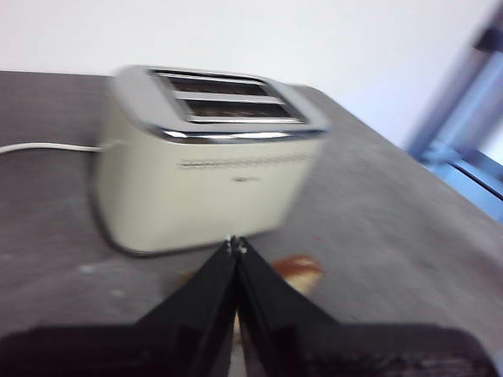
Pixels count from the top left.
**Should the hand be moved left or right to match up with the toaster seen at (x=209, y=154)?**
Confirmed: left.

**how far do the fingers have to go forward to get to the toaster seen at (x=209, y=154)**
0.243 m from the fingertips.

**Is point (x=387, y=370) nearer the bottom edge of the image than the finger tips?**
Yes.

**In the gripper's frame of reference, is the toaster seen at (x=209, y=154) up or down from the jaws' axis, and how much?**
It's 0.043 m down in the gripper's frame.

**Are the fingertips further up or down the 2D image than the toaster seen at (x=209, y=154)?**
In the 2D image, the fingertips appear further down.

